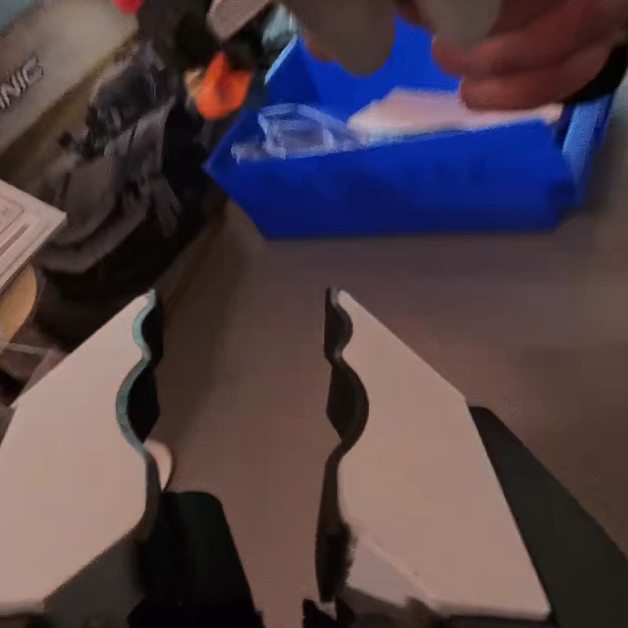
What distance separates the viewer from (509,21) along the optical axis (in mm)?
165

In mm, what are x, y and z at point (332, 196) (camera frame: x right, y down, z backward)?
(10, -95, -448)

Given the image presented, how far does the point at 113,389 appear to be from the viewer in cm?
9.1

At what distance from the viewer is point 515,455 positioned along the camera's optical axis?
8.6 centimetres

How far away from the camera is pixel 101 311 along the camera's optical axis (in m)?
0.54

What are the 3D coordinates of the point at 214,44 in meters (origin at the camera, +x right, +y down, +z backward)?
(-0.022, -0.054, -0.106)

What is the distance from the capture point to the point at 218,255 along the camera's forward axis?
56.4 centimetres

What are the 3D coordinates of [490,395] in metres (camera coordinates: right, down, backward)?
(0.105, 0.054, -0.338)

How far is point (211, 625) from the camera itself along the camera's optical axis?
296 mm

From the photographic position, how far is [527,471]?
0.08 m

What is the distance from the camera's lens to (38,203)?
0.36 meters

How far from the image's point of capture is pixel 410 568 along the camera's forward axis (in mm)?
66
